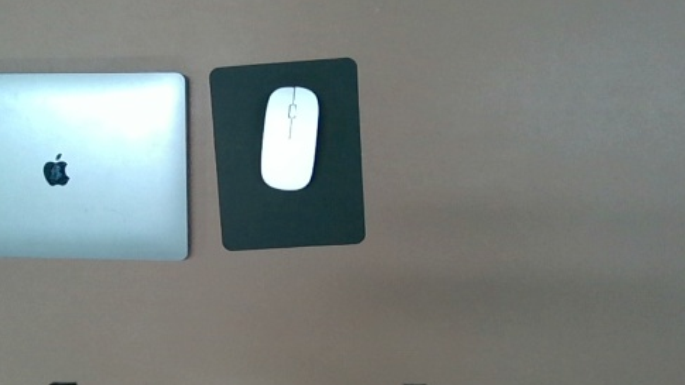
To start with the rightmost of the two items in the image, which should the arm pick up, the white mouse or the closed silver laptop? the white mouse
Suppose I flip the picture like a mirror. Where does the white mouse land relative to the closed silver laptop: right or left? left
